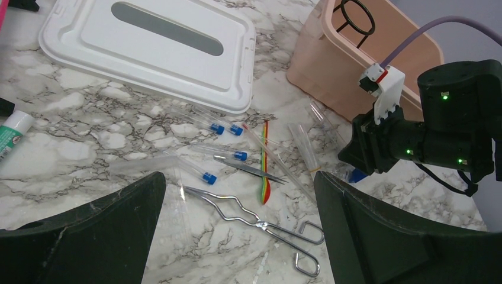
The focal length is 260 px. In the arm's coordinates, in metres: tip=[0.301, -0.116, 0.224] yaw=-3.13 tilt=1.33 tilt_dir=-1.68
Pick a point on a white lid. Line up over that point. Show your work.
White lid: at (19, 121)
Where the gripper would land: (173, 223)
Gap right in the image ≈ -0.175 m
Gap up in the image ≈ 0.091 m
Image right, in the arm's axes = (cos(yaw), sin(yaw)) = (cos(-3.13), sin(-3.13)) = (-1.000, -0.012)
Image up, in the arm's axes = (-sin(yaw), cos(yaw)) = (0.012, -1.000)
Move = gap right × image right + gap up × image up = -0.175 × (-1.000, -0.012) + 0.091 × (0.012, -1.000) = (0.176, -0.089) m
New position = tip + move = (0.301, -0.116) + (0.176, -0.089) = (0.477, -0.205) m
Length of the move = √(0.176² + (-0.089)²) = 0.197 m
Lined up before moving (within 0.02 m)? 0.197 ≥ 0.02, so no
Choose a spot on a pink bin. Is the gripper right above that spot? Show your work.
Pink bin: at (330, 63)
Where the gripper would land: (173, 223)
Gap right in the image ≈ 0.194 m
Gap up in the image ≈ 0.244 m
Image right, in the arm's axes = (cos(yaw), sin(yaw)) = (cos(-3.13), sin(-3.13)) = (-1.000, -0.012)
Image up, in the arm's axes = (-sin(yaw), cos(yaw)) = (0.012, -1.000)
Move = gap right × image right + gap up × image up = 0.194 × (-1.000, -0.012) + 0.244 × (0.012, -1.000) = (-0.191, -0.246) m
New position = tip + move = (0.301, -0.116) + (-0.191, -0.246) = (0.110, -0.362) m
Length of the move = √((-0.191)² + (-0.246)²) = 0.311 m
Lined up (within 0.02 m)? 0.311 ≥ 0.02, so no
